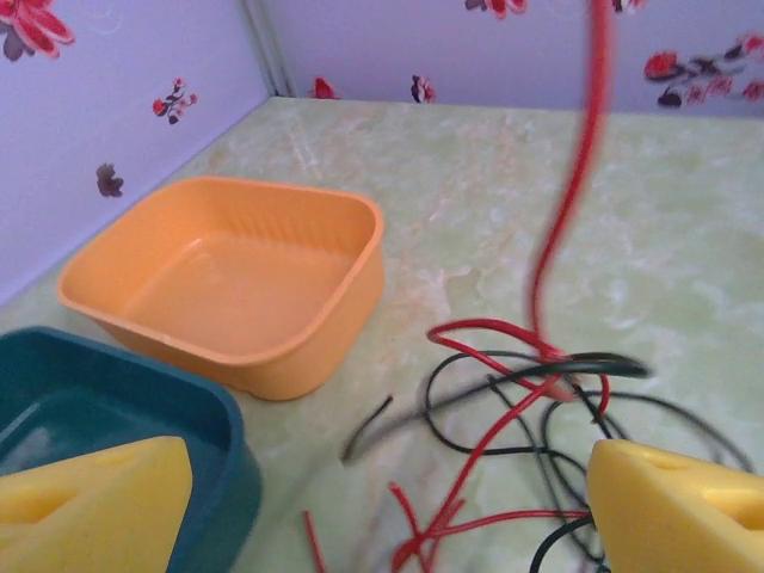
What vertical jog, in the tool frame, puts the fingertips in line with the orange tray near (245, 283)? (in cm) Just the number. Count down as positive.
12.4
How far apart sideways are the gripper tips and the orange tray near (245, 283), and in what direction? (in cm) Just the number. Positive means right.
-12.5
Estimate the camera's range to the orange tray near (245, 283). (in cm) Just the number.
40.6
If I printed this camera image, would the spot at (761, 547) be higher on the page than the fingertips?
no
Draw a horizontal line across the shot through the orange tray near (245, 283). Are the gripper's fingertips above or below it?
below
